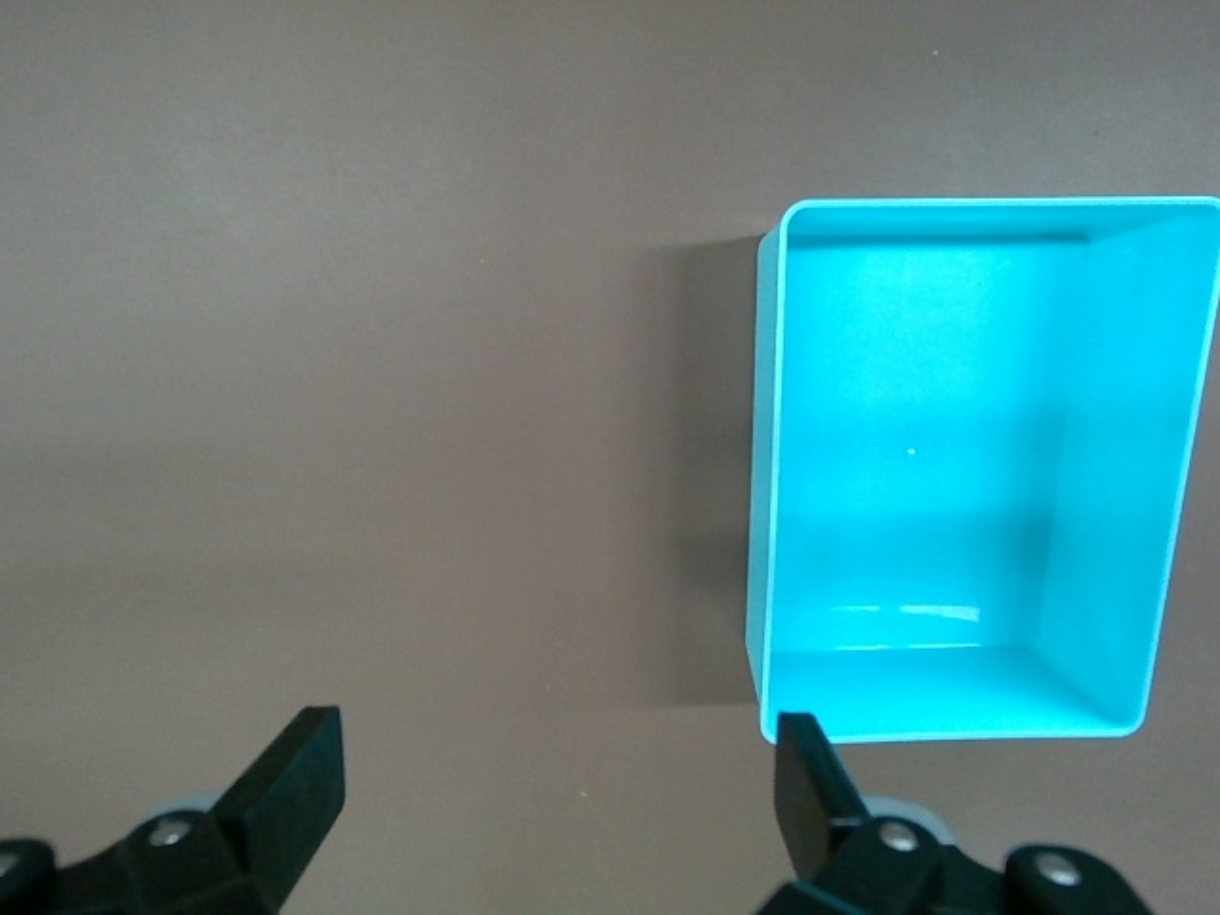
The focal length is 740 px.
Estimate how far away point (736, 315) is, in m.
0.49
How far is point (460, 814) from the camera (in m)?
0.58
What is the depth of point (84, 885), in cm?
10.2
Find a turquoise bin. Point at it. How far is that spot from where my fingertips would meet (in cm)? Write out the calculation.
Where the fingertips would meet: at (566, 729), depth ≈ 16.4 cm
Turquoise bin: at (980, 366), depth ≈ 50.3 cm
Ahead = object depth − fingertip depth = 50.3 − 16.4 = 33.9 cm
Right of the fingertips ≈ 26.2 cm
Down from the fingertips ≈ -12.4 cm
Distance = √(ahead² + right² + down²) = √(33.9² + 26.2² + (-12.4)²) = 44.6 cm
